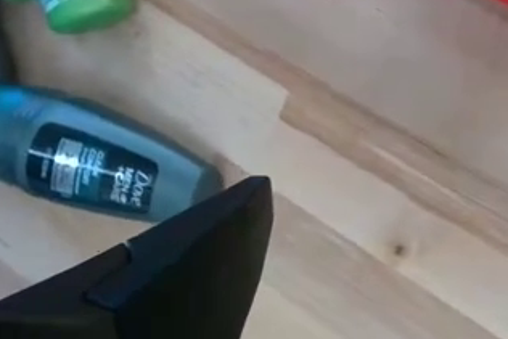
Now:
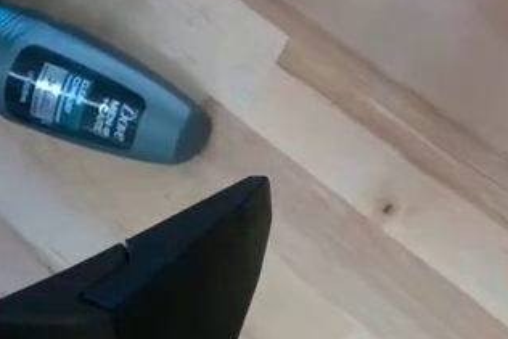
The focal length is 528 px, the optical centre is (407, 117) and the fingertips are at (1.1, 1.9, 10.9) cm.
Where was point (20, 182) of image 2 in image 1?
[46, 252]
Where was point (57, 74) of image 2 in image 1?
[73, 148]
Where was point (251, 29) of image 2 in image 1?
[252, 87]
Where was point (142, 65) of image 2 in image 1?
[152, 130]
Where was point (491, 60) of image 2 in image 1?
[485, 98]
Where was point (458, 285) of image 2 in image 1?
[477, 320]
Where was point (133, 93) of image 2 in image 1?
[146, 159]
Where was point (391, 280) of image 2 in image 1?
[411, 321]
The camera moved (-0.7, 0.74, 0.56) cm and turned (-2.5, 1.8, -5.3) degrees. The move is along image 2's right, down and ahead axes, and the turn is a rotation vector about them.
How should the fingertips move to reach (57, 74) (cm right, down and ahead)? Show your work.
Match in image 1: (73, 148)
Lens distortion: small
Corrected for the turn = (73, 148) rotated by (2.5, -1.8, 5.3) degrees = (49, 93)
Shift in y = 93 - 74 = 19 px
Pixels from centre = 93 - 117 = -24 px
Depth = (focal length × move down - pixels from centre × move ahead) / shift = (528 × 0.74 - (-24) × 0.56) / 19 = (390.72 - (-13.44)) / 19 = 404.16 / 19 = 21.3 cm
Right of the camera ≈ -14.3 cm
Down from the camera ≈ -1.8 cm
From the fingertips = (right, down, depth) - fingertips = (-14.3, -1.8, 21.3) - (1.1, 1.9, 10.9) = (-15.4, -3.7, 10.4) cm
Between the fingers? no
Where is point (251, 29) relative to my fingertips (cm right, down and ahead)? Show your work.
Match in image 1: (252, 87)
Lens distortion: small
Corrected for the turn = (252, 87) rotated by (2.5, -1.8, 5.3) degrees = (238, 48)
Shift in y = 48 - 29 = 19 px
Pixels from centre = 48 - 117 = -69 px
Depth = (focal length × move down - pixels from centre × move ahead) / shift = (528 × 0.74 - (-69) × 0.56) / 19 = (390.72 - (-38.64)) / 19 = 429.36 / 19 = 22.6 cm
Right of the camera = (x - centre x) × depth / focal length = (251 - 407) × 22.6 / 528 = -6.7 cm
Down from the camera = (y - centre y) × depth / focal length = (29 - 117) × 22.6 / 528 = -3.8 cm
From the fingertips = (right, down, depth) - fingertips = (-6.7, -3.8, 22.6) - (1.1, 1.9, 10.9) = (-7.8, -5.7, 11.7) cm
Between the fingers? no
